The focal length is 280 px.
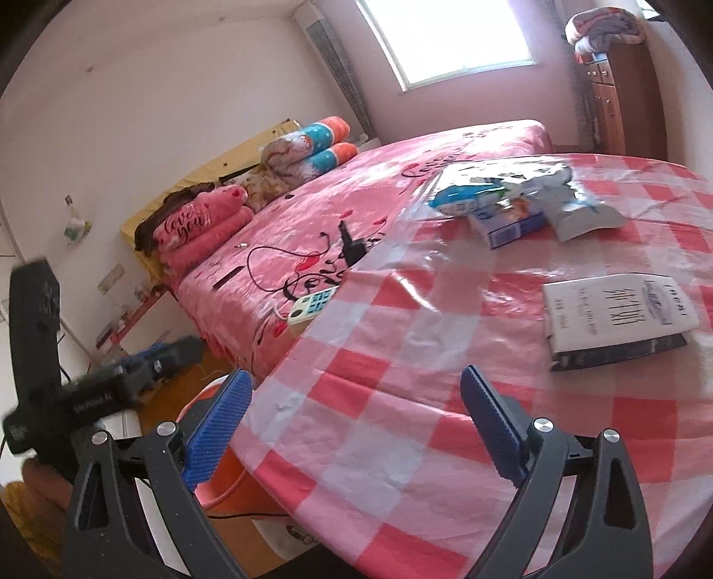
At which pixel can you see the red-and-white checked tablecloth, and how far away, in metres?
(401,428), 0.171 metres

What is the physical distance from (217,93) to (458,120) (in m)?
2.301

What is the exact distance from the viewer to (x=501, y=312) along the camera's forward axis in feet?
0.673

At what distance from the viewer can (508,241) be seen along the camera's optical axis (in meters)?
0.257

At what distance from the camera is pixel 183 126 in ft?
5.261

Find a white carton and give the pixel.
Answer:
(620, 316)

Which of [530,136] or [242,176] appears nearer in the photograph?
[530,136]

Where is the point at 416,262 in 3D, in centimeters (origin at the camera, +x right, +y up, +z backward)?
(6.6, 3.6, -30.7)

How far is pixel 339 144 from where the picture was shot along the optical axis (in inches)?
79.02

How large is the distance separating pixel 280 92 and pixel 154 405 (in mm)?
2954

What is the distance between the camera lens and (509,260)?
0.244 m

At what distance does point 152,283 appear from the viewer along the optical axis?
1628mm

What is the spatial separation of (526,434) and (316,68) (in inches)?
139.88

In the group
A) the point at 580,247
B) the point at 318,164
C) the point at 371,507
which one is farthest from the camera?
the point at 318,164

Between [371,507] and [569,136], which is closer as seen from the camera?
[371,507]

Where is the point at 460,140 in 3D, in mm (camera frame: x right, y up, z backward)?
(516, 783, -1168)

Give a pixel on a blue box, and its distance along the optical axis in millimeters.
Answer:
(507, 223), 249 millimeters

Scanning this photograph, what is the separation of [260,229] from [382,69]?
2.350 meters

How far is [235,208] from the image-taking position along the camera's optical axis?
1.535 metres

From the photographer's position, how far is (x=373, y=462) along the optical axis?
0.522 feet
